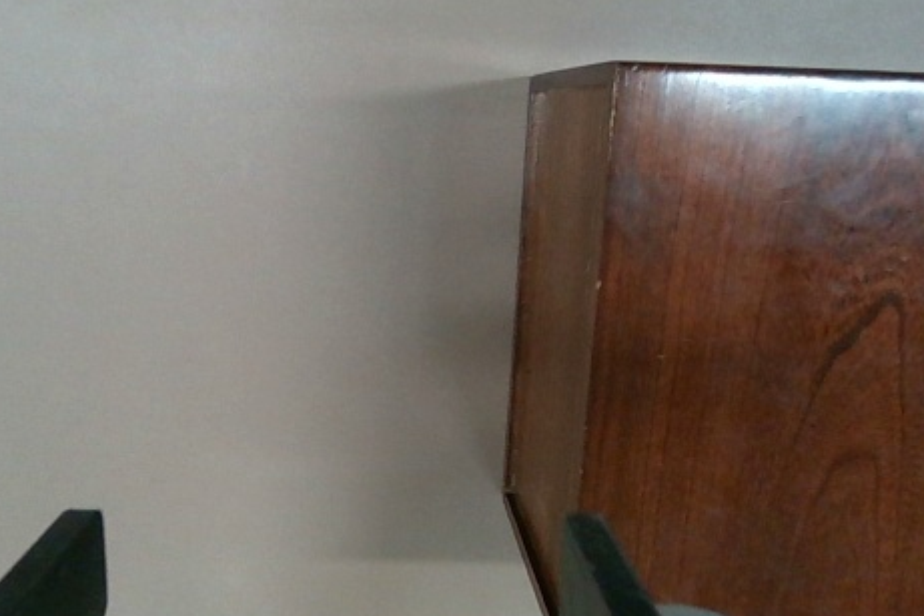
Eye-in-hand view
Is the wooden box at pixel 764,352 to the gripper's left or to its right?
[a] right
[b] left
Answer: a
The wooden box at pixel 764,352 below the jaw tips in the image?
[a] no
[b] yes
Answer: a
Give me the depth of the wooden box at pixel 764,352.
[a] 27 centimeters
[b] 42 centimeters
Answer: b
